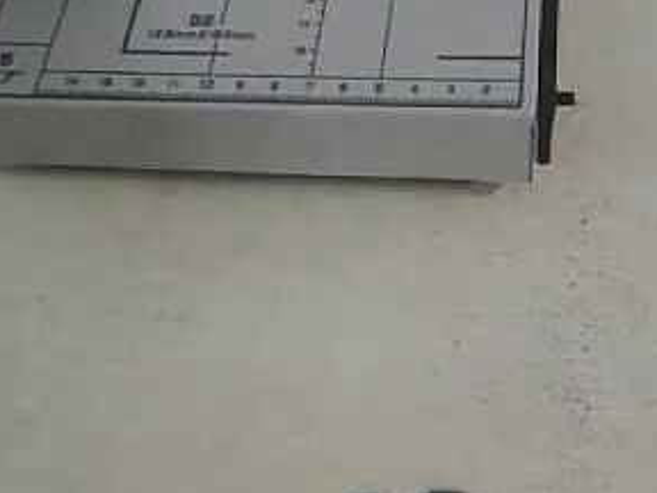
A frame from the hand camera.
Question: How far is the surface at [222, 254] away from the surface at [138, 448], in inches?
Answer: 2.5 in

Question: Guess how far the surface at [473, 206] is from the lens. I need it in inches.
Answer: 13.2 in

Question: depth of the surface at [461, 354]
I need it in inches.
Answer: 12.2 in

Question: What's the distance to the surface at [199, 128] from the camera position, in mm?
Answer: 333 mm

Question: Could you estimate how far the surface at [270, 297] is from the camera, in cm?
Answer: 33.1 cm

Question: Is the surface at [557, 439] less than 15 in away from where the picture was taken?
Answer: yes

